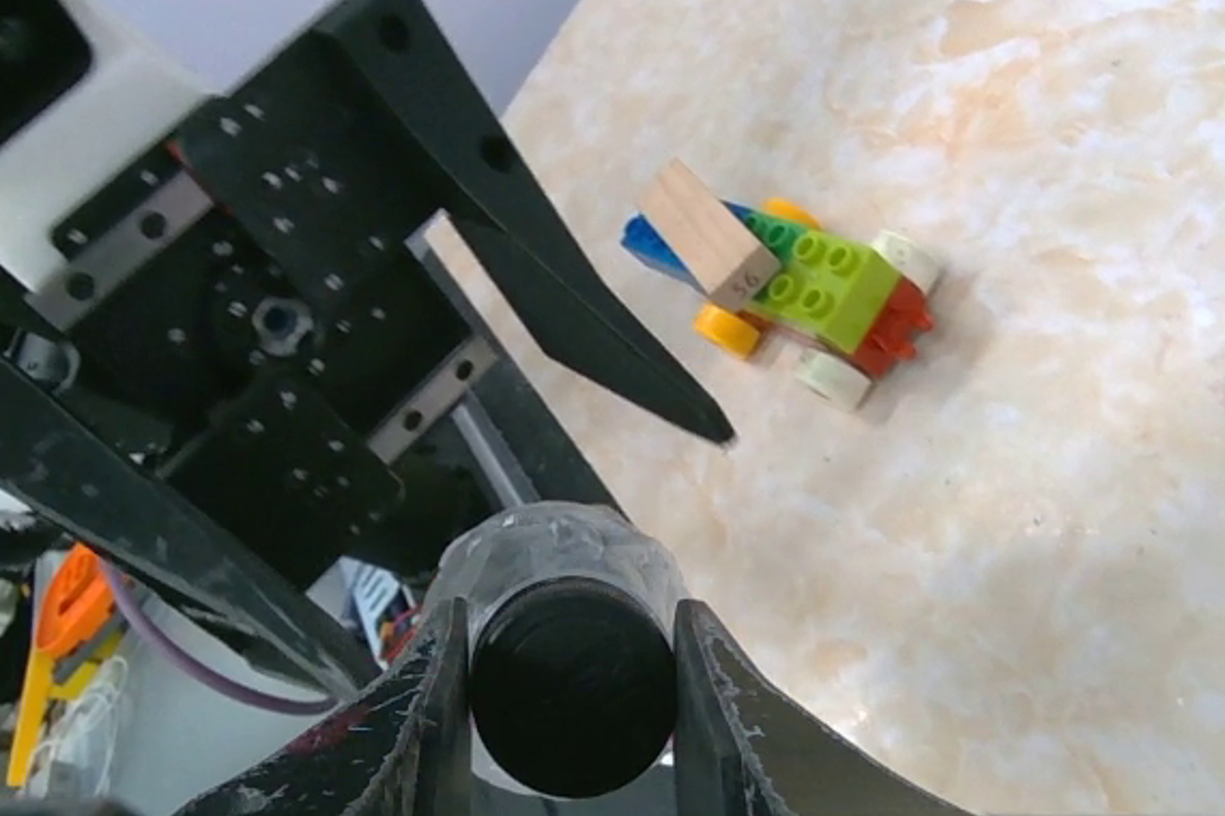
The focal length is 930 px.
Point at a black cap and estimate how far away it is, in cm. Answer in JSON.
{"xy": [551, 733], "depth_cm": 9.2}
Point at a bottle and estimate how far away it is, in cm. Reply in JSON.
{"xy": [568, 587], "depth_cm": 13.1}
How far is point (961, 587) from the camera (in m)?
0.292
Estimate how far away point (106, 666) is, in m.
0.783
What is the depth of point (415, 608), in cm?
46.4
